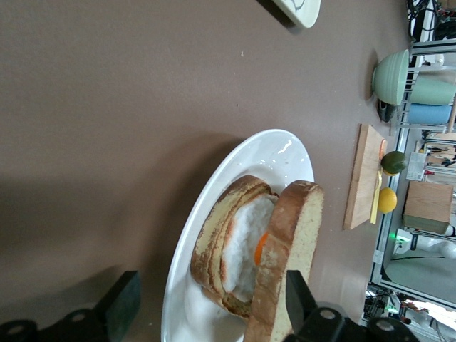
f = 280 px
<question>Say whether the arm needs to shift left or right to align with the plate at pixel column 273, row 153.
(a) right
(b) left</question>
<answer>(a)</answer>
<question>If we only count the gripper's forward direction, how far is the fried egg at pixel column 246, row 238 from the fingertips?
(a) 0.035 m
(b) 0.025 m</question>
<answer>(a)</answer>
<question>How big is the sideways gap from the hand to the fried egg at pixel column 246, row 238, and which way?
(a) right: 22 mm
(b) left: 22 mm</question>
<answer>(a)</answer>
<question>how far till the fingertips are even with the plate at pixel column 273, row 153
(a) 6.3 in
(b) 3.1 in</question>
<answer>(b)</answer>
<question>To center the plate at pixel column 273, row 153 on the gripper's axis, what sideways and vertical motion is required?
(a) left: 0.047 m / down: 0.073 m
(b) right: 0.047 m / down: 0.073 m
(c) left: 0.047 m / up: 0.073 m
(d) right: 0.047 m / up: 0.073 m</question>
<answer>(d)</answer>
